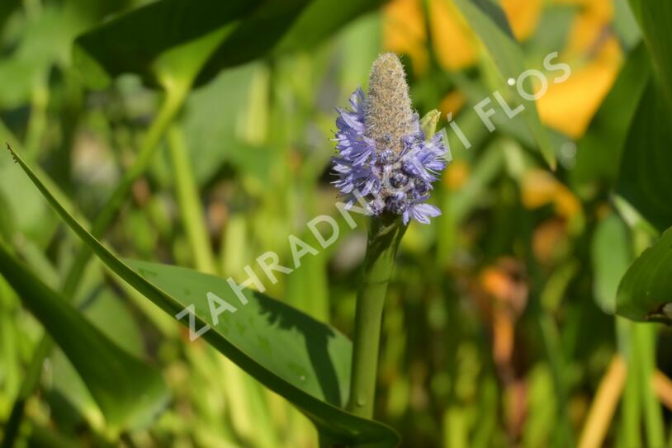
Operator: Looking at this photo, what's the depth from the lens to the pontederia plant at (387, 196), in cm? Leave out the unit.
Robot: 46.8
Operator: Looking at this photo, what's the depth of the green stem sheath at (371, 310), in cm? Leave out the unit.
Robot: 49.8
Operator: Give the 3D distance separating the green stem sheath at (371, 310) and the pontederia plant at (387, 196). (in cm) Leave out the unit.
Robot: 5.1
